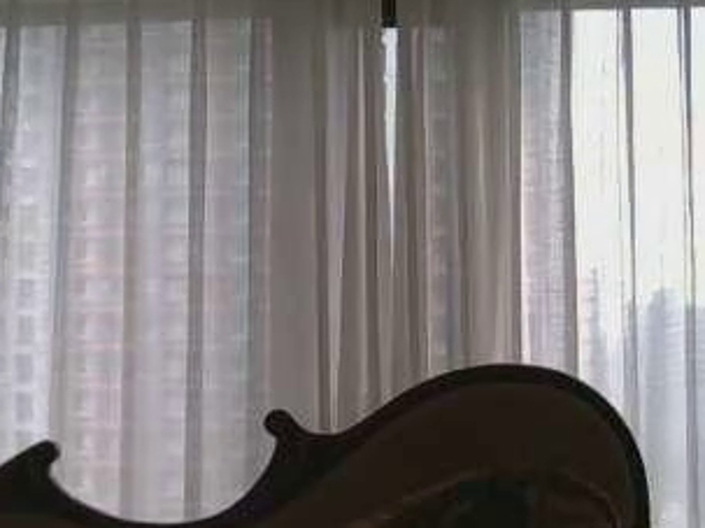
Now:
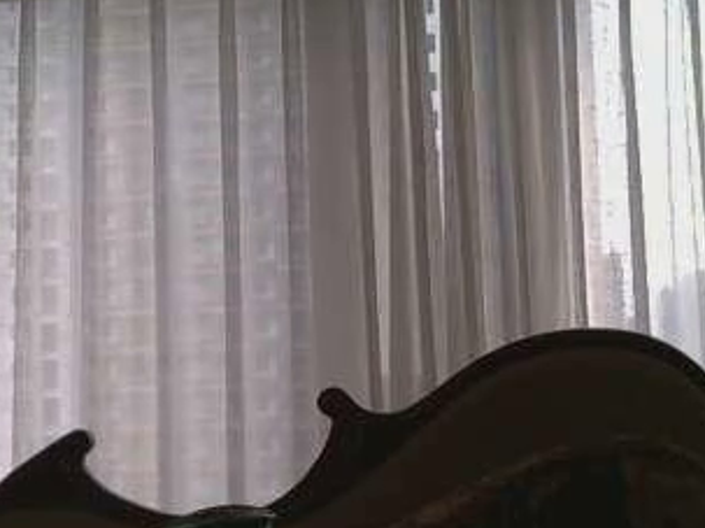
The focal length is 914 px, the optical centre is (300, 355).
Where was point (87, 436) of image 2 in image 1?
[54, 447]
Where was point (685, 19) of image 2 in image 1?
[620, 76]
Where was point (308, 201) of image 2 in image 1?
[268, 230]
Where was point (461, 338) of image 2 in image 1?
[405, 362]
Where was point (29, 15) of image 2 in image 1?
[13, 46]
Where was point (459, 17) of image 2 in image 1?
[414, 64]
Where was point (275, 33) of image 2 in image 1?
[243, 73]
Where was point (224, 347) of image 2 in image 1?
[186, 364]
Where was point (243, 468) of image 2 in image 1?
[198, 477]
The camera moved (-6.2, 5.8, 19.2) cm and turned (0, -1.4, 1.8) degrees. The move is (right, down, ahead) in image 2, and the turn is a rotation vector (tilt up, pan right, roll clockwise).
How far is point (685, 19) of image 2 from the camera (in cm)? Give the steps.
In image 1: (620, 76)
Lens distortion: small
With the camera's turn undone = (620, 76) rotated by (0, 1.4, -1.8) degrees = (636, 63)
Parallax in x = 636 - 685 = -49 px
Pixels from centre = 636 - 300 = 336 px
Depth = (focal length * move right - pixels from centre * move ahead) / parallax = (914 * (-6.2) - 336 * 19.2) / (-49) = (-5666.8 - 6451.2) / (-49) = -12118 / (-49) = 247.3 cm
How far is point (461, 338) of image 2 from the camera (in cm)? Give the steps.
In image 1: (405, 362)
Lens distortion: small
With the camera's turn undone = (405, 362) rotated by (0, 1.4, -1.8) degrees = (428, 358)
Parallax in x = 428 - 461 = -33 px
Pixels from centre = 428 - 300 = 128 px
Depth = (focal length * move right - pixels from centre * move ahead) / parallax = (914 * (-6.2) - 128 * 19.2) / (-33) = (-5666.8 - 2457.6) / (-33) = -8124.4 / (-33) = 246.2 cm
